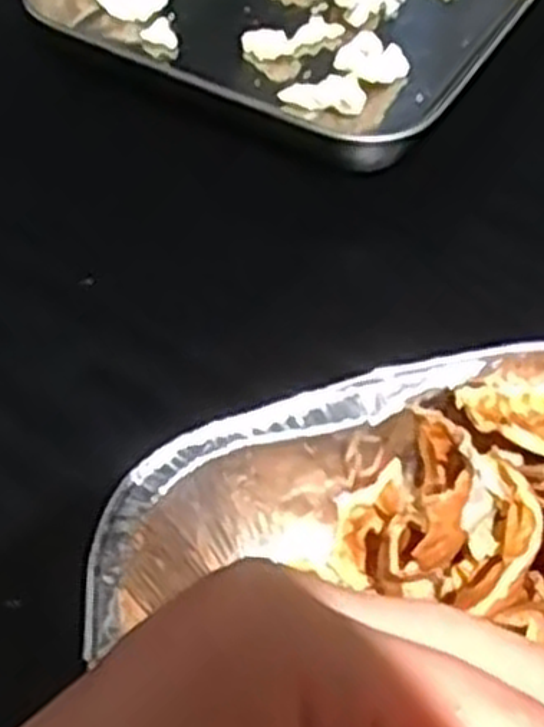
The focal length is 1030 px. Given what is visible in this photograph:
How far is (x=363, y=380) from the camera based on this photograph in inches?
10.64

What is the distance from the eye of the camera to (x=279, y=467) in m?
0.270

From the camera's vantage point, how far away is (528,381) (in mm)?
277

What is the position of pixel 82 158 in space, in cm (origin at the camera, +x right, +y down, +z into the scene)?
(-7.2, -7.8, 38.4)

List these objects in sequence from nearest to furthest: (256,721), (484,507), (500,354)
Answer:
(256,721), (484,507), (500,354)

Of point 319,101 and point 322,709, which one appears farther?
point 319,101

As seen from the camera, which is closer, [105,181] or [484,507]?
[484,507]

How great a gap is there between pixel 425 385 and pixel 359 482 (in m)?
0.032

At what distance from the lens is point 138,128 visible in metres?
0.385

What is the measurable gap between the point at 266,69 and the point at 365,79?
0.044 meters

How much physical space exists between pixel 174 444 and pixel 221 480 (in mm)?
15

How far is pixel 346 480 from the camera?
27.7 cm

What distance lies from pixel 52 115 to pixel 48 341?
10.2 cm

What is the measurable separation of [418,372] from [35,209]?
0.593 feet

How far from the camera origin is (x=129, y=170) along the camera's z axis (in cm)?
38.5

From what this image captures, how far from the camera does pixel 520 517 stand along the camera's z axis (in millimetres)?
241

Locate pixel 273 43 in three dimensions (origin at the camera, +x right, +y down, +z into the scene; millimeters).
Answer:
(1, -126, 396)

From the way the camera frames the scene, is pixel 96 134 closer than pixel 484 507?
No

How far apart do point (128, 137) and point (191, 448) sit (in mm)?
164

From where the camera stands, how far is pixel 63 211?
1.258 feet

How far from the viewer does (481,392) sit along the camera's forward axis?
0.268 meters

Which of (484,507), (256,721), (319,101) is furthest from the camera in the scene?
(319,101)

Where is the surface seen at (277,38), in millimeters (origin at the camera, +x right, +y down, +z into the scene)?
(2, -129, 396)
